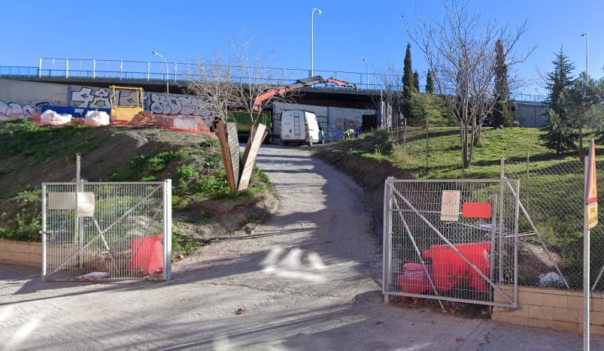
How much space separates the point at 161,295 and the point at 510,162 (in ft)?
42.0

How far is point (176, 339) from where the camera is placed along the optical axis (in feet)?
20.0

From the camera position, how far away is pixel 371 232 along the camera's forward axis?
38.0 ft

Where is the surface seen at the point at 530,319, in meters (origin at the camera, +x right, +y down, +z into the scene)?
(2.88, 1.82, 6.24)

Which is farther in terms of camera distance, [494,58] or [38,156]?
[38,156]

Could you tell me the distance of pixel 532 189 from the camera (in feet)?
34.8

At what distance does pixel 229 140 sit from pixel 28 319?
750 centimetres

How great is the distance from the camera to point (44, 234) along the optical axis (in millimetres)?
9353

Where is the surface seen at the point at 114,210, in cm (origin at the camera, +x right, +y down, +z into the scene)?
(-347, 66, 941)

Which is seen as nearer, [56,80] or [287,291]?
[287,291]

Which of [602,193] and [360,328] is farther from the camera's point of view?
[602,193]

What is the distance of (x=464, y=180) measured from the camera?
6561mm

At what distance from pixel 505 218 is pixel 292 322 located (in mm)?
3778

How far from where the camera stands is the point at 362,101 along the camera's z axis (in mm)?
50698

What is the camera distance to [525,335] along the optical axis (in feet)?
19.4

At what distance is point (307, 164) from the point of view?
73.2 feet

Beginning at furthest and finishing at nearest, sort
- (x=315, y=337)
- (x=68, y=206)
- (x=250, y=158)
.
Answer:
(x=250, y=158) > (x=68, y=206) > (x=315, y=337)

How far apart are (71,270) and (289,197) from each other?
701 cm

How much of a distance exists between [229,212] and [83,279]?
14.5 ft

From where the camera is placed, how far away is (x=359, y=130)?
140 ft

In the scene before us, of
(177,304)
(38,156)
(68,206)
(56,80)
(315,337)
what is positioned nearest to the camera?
(315,337)

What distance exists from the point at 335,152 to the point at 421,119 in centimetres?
673

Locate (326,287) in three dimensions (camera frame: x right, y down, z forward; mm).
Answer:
(387, 1798, 8033)
